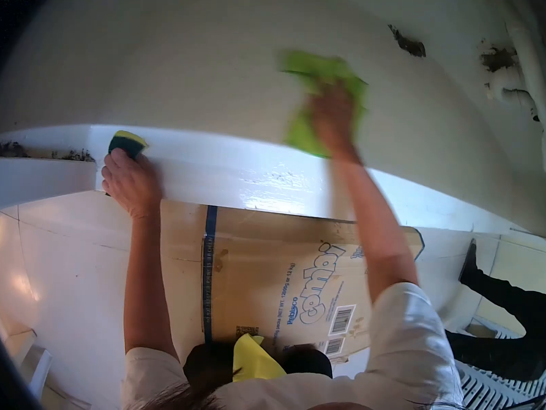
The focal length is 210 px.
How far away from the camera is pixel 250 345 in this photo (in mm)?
449

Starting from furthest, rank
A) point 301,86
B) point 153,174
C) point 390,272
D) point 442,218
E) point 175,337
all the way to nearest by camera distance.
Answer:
1. point 442,218
2. point 175,337
3. point 301,86
4. point 153,174
5. point 390,272

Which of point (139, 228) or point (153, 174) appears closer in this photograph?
point (139, 228)

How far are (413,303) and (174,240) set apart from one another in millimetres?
467

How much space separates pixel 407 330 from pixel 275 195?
0.293 metres

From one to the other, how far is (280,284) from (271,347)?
238 millimetres

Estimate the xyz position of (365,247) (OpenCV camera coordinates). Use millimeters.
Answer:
(148, 68, 311)

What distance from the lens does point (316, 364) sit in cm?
50.9

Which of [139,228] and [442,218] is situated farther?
[442,218]

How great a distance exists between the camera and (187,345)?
0.444 metres

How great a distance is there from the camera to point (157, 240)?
29.9cm

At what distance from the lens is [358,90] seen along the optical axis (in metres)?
0.361

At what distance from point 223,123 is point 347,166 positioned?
231mm

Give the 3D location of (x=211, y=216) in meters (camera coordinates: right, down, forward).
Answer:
(-0.120, 0.021, 0.397)

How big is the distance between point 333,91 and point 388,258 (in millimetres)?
308

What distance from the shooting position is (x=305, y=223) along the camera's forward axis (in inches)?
18.16

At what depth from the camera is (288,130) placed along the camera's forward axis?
35.6cm

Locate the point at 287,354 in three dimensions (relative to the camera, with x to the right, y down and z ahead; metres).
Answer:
(0.033, 0.464, 0.535)

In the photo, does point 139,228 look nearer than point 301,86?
Yes

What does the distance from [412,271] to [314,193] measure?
225mm

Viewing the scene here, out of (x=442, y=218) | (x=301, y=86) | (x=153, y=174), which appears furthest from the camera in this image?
(x=442, y=218)

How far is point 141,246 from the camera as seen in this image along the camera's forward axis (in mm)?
266

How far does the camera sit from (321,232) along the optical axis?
1.552 ft
